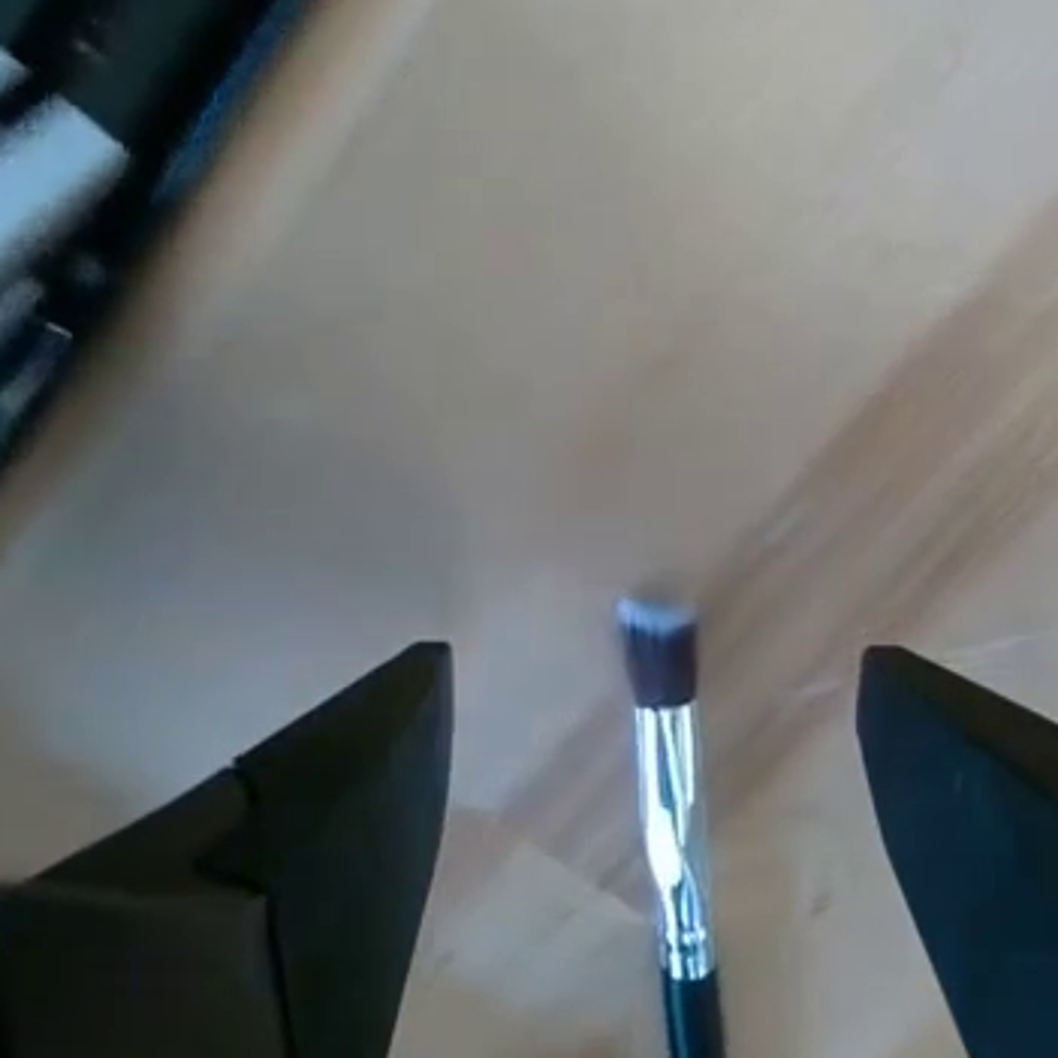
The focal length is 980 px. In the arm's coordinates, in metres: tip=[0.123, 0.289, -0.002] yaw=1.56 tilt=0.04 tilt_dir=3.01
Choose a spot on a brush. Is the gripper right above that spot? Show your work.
Brush: at (664, 785)
Going straight down, the gripper lands at: (663, 653)
Offset right in the image: about 0.001 m
Offset up in the image: about -0.019 m
Image right, in the arm's axes = (cos(yaw), sin(yaw)) = (cos(1.56), sin(1.56)) = (0.011, 1.000)
Image up, in the arm's axes = (-sin(yaw), cos(yaw)) = (-1.000, 0.011)
Move = offset right * image right + offset up * image up = 0.001 * (0.011, 1.000) + (-0.019) * (-1.000, 0.011) = (0.019, 0.001) m
New position = tip + move = (0.123, 0.289) + (0.019, 0.001) = (0.142, 0.290) m
Distance to move = sqrt(0.019^2 + 0.001^2) = 0.019 m
Lined up (within 0.02 m)? 0.019 < 0.02, so yes
